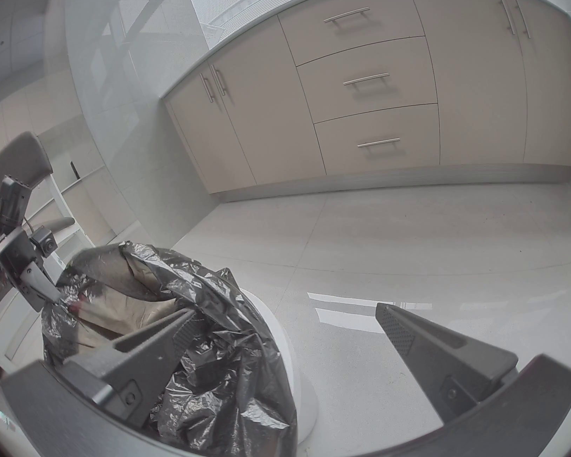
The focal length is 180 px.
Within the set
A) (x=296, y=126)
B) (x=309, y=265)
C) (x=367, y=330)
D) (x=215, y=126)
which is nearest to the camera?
(x=367, y=330)

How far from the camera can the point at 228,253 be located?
2.371 ft

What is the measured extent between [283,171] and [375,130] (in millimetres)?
437

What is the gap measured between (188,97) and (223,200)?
675mm

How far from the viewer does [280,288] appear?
1.639 ft

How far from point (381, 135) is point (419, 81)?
8.89 inches

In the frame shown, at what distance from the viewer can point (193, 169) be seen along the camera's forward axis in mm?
1031

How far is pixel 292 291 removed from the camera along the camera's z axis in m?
0.480

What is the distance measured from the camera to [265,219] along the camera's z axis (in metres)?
0.849

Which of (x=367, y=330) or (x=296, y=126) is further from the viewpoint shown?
(x=296, y=126)

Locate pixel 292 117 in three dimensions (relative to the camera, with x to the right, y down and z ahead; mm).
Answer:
(27, -433, 639)

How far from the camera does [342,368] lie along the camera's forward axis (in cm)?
29.0

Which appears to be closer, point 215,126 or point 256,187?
point 215,126

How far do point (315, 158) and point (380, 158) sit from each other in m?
0.257

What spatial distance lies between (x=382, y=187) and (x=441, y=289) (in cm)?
52.6

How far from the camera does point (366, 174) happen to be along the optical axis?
2.343 ft

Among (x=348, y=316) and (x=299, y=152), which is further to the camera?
(x=299, y=152)

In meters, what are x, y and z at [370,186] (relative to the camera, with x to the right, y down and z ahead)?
(0.378, -0.184, 0.749)

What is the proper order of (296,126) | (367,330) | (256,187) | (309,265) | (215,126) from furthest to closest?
1. (256,187)
2. (215,126)
3. (296,126)
4. (309,265)
5. (367,330)

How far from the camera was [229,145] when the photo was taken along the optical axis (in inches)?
32.93

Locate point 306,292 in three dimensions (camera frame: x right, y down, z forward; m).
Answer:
(0.055, 0.166, 0.463)

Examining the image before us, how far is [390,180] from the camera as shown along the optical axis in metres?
0.687

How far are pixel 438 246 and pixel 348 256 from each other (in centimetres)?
26.0
